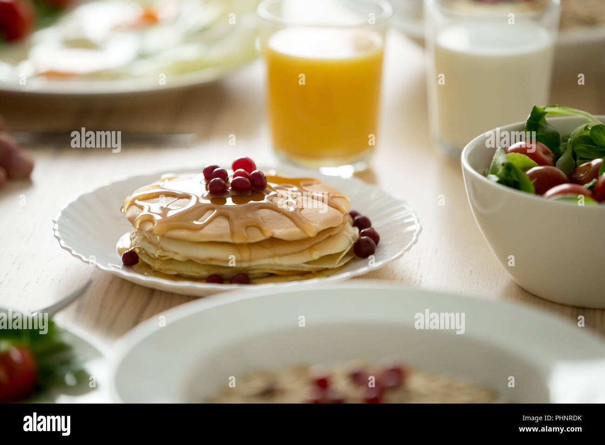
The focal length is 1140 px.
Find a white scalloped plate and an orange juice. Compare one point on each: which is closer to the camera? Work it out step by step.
White scalloped plate: pixel (107, 227), depth ≈ 61.3 cm
Orange juice: pixel (324, 94), depth ≈ 73.5 cm
Compare the depths: 61.3 < 73.5
Answer: white scalloped plate
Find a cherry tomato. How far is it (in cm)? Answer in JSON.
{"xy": [534, 152], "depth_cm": 55.7}
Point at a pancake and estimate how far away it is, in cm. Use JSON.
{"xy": [241, 229], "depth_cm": 55.6}
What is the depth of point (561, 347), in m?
0.453
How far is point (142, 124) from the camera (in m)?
0.850
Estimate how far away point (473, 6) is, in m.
0.881
